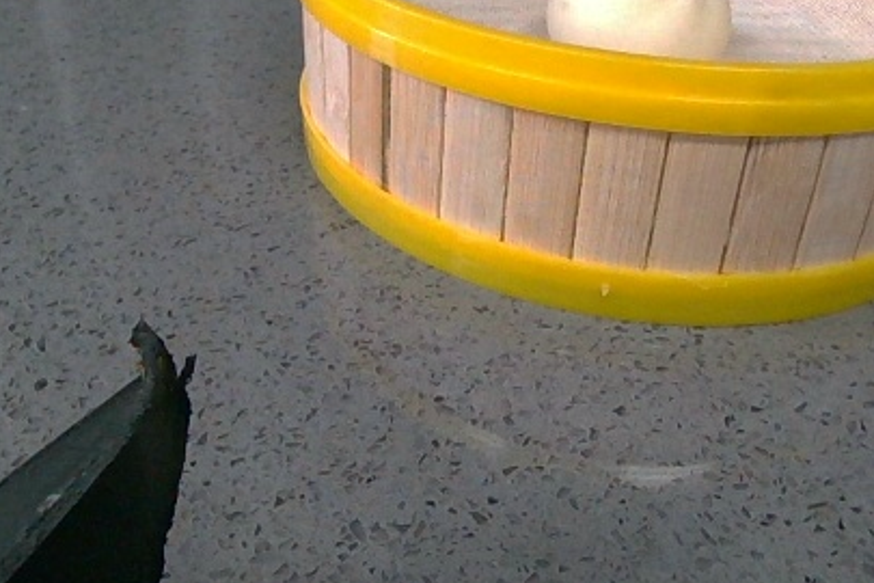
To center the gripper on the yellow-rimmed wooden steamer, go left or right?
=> right
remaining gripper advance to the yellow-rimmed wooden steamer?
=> 3.7 inches
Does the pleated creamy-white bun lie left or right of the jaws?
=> right
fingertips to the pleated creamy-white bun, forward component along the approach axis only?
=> 6.7 inches
